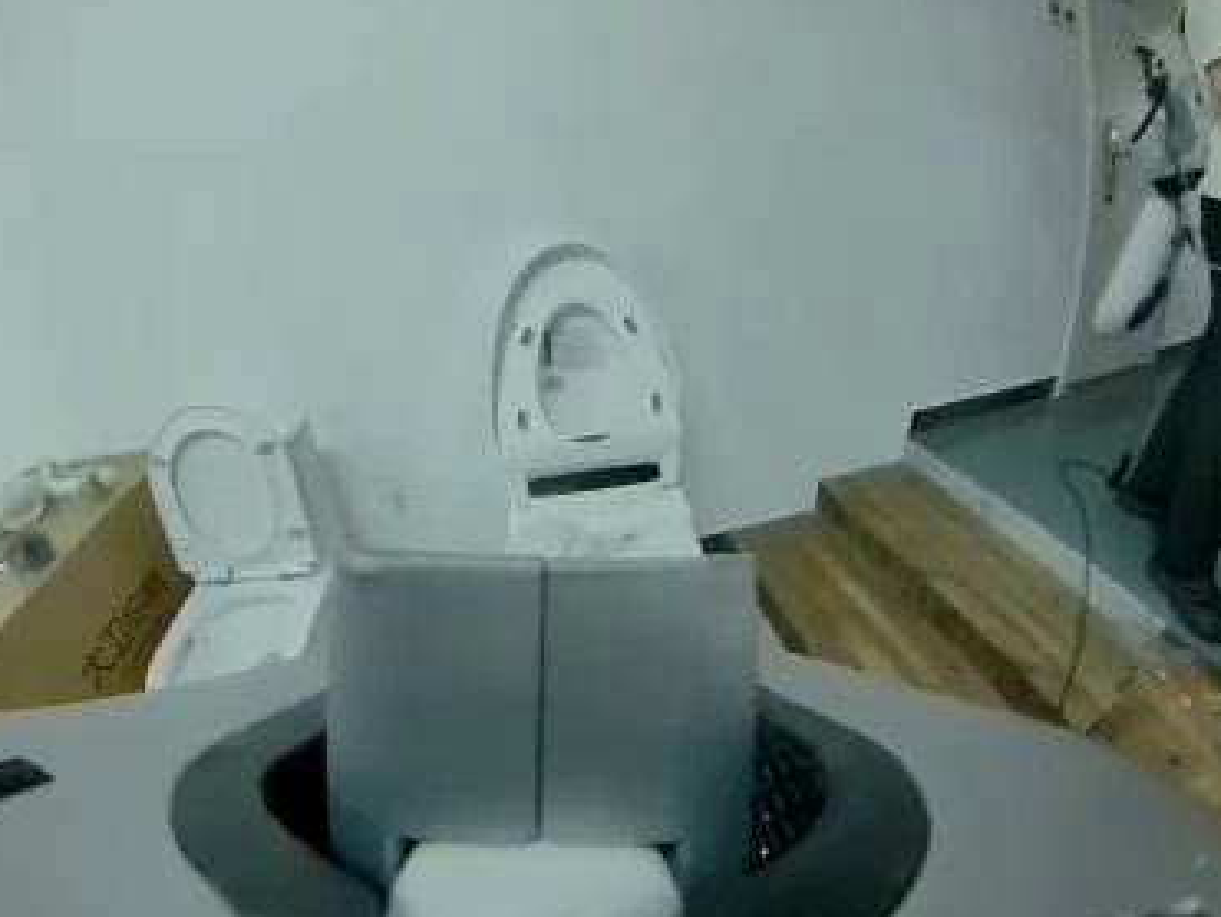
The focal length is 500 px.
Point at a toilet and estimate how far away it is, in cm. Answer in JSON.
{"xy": [592, 456], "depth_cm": 110.7}
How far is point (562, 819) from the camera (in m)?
0.064
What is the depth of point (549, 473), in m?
1.131
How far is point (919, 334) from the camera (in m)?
1.404
